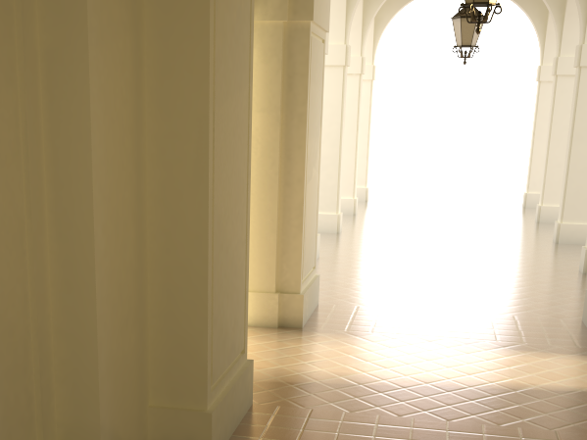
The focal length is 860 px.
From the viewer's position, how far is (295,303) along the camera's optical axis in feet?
34.9

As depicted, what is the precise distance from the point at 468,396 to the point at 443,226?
13.4 meters

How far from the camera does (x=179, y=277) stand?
6159mm

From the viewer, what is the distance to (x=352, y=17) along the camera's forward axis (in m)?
19.3

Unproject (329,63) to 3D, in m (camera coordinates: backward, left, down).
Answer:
(-19.26, -0.75, -3.28)

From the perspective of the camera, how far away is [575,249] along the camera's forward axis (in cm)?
1807

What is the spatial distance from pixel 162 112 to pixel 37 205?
1.31 metres

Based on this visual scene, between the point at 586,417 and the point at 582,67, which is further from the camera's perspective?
the point at 582,67

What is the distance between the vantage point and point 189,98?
19.7 feet

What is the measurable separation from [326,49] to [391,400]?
8979 mm

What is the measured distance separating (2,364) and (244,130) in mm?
3089

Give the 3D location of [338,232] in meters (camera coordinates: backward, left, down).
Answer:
(-19.66, -1.01, 0.31)

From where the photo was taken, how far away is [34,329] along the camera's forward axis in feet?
16.7

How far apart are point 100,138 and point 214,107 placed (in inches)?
43.9

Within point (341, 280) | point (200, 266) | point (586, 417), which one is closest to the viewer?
point (200, 266)

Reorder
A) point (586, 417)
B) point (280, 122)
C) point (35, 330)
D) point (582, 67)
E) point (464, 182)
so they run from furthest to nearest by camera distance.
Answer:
point (464, 182), point (582, 67), point (280, 122), point (586, 417), point (35, 330)

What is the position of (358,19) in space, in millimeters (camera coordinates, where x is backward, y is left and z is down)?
(-22750, -1575, -4916)

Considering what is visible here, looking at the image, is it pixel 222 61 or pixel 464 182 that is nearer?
pixel 222 61

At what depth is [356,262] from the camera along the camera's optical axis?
1577cm

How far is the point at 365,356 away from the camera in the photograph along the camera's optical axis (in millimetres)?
9451

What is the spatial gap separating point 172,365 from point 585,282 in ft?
32.3

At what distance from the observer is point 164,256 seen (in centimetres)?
616

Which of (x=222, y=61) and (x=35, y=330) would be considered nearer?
(x=35, y=330)
